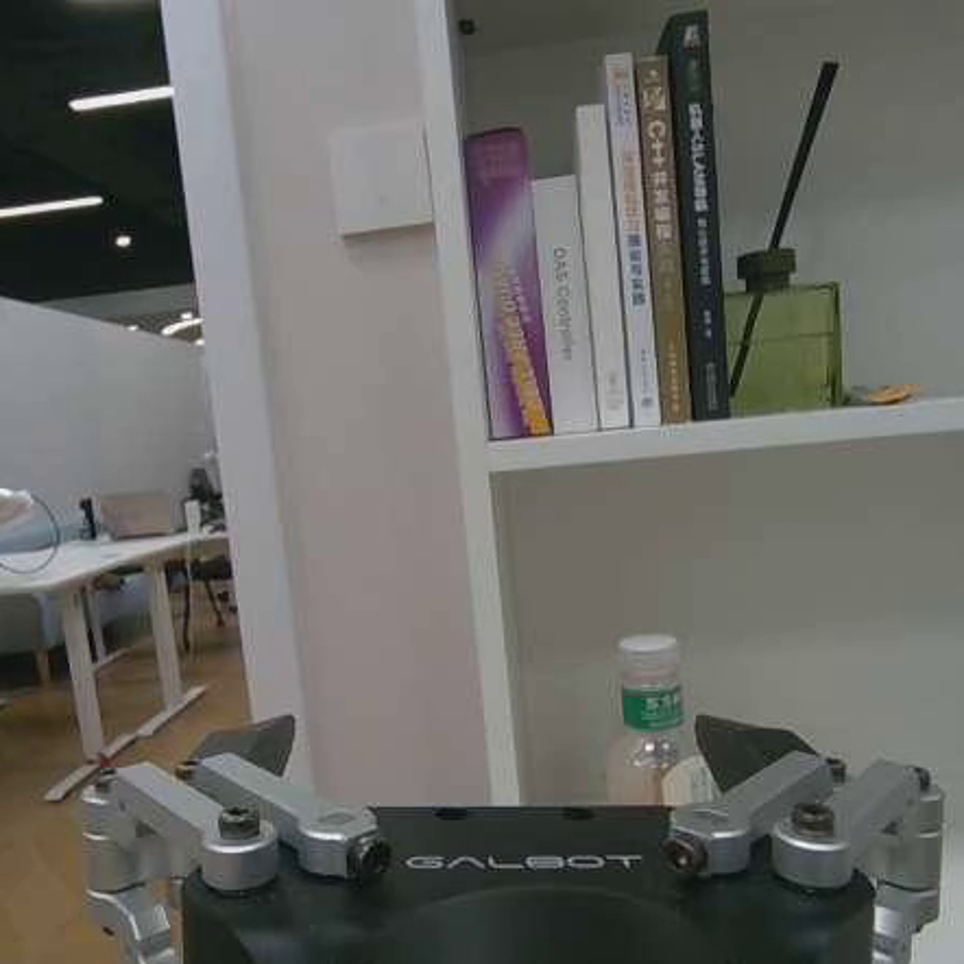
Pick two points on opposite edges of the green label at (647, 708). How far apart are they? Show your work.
True span ≈ 3.9 cm
Edge pixels: (622, 709), (681, 707)
Apparent span = √((681 − 622)² + (709 − 707)²) = 59 px
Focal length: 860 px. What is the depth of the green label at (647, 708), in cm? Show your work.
Distance = focal length × true span / apparent span = 860 × 3.9 / 59 = 56.8 cm
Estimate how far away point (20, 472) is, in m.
4.969
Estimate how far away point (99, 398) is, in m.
5.770
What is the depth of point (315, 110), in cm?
75.7
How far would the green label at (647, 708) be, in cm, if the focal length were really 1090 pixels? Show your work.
Distance = focal length × true span / apparent span = 1090 × 3.9 / 59 = 72.1 cm
